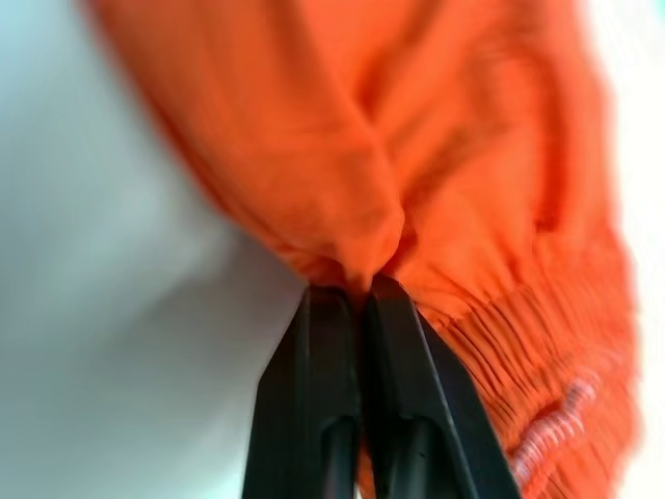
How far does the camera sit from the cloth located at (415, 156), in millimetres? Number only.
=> 97
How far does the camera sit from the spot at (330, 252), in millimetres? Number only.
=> 79
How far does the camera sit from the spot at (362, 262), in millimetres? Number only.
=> 77
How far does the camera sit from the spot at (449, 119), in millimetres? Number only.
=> 102
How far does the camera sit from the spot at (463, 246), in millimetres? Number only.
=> 100
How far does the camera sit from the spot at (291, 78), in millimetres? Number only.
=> 77
